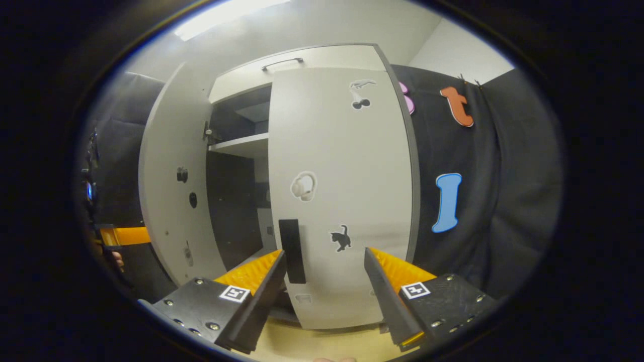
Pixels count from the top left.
Give the depth of point (376,132) relative to the camera.
~26.4 cm
how far is point (309,153) from point (249,198) in real life
~46.0 cm
Is it point (414,204) or point (249,198) that's closer to the camera?
point (414,204)
